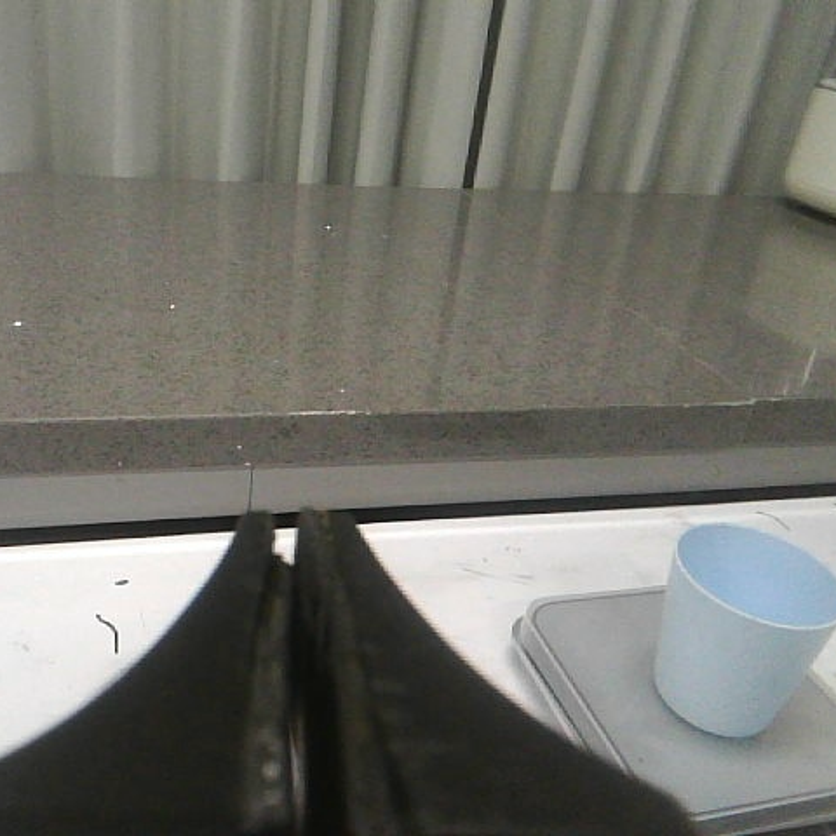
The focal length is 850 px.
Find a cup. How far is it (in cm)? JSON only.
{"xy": [714, 671], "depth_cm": 39.9}
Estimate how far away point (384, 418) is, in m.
0.58
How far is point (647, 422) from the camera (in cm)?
62.3
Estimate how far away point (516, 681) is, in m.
0.49
